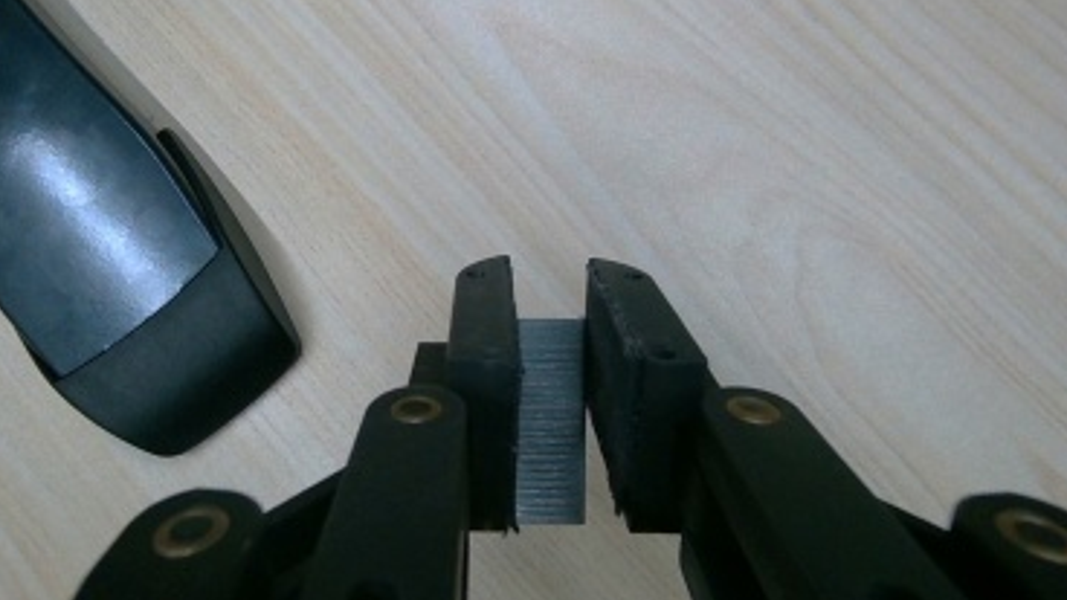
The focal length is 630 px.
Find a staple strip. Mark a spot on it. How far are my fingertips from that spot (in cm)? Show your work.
Where the fingertips would meet: at (544, 308), depth ≈ 11.2 cm
Staple strip: at (549, 427), depth ≈ 9.0 cm
Ahead = object depth - fingertip depth = 9.0 - 11.2 = -2.2 cm
Right of the fingertips ≈ -0.1 cm
Down from the fingertips ≈ 1.6 cm
Distance = √(ahead² + right² + down²) = √((-2.2)² + (-0.1)² + 1.6²) = 2.7 cm
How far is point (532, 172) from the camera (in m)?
0.149
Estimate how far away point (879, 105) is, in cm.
14.9
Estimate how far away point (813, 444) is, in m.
0.064
